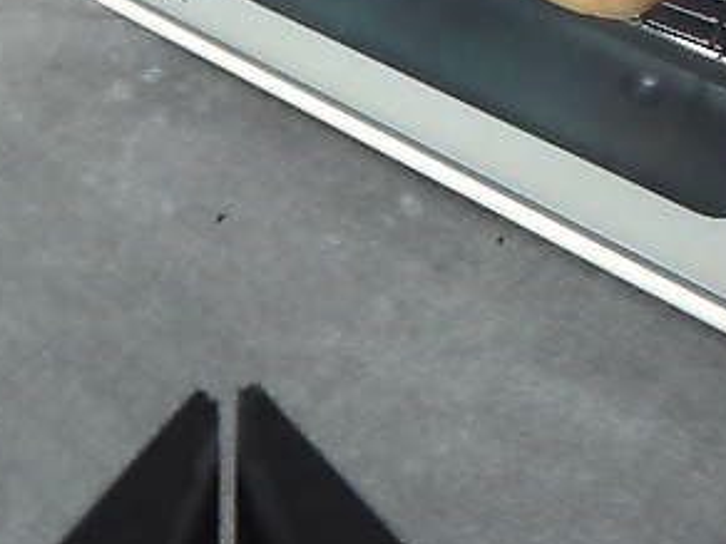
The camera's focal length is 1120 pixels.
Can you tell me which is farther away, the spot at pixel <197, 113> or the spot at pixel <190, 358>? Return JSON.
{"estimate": "spot at pixel <197, 113>"}
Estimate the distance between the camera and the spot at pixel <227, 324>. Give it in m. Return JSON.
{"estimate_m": 0.384}
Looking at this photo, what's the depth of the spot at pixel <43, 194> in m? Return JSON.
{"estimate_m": 0.418}
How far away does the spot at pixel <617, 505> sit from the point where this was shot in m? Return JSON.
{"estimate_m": 0.345}
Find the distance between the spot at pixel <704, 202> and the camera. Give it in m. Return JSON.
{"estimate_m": 0.308}
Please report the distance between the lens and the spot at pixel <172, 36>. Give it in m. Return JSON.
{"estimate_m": 0.420}
